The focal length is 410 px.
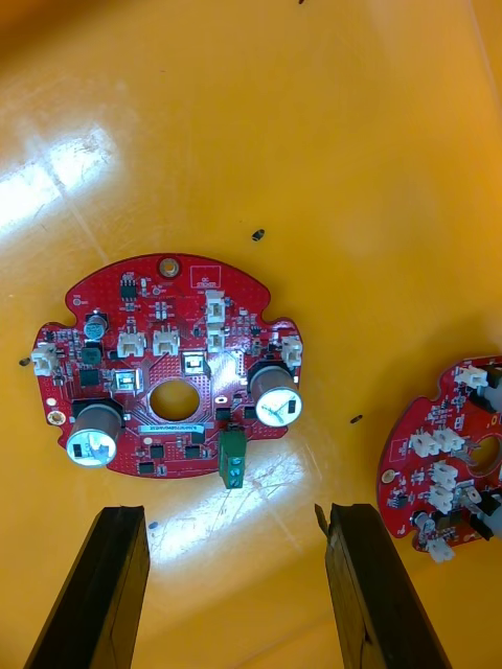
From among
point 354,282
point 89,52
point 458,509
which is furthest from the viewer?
point 458,509

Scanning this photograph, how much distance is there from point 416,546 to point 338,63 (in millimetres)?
194

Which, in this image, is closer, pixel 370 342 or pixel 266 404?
pixel 266 404

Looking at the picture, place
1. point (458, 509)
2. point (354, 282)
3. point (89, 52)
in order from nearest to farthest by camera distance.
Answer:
point (89, 52) < point (354, 282) < point (458, 509)

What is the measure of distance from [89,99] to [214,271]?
66 millimetres

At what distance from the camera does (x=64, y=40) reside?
0.122m

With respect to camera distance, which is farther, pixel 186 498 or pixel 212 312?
pixel 186 498

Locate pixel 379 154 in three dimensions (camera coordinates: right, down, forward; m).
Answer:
(0.049, -0.060, 0.144)

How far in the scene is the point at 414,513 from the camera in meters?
0.171

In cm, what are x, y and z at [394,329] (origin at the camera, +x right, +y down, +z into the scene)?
(6.1, 0.2, 16.2)

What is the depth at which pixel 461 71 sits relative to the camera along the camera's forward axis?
0.459 feet

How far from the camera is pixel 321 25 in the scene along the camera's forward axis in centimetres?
13.1

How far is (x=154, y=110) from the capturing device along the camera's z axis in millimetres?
131

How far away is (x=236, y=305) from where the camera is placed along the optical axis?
0.452 feet

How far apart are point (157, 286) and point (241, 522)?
0.361ft

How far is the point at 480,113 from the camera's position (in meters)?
0.144

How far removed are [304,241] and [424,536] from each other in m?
0.137

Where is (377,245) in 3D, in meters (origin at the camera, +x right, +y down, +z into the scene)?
(0.050, -0.029, 0.152)

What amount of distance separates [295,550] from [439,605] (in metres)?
0.068

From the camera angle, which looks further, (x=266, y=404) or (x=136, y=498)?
(x=136, y=498)

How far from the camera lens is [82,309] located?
0.133 m

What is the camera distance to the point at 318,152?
14.1 cm
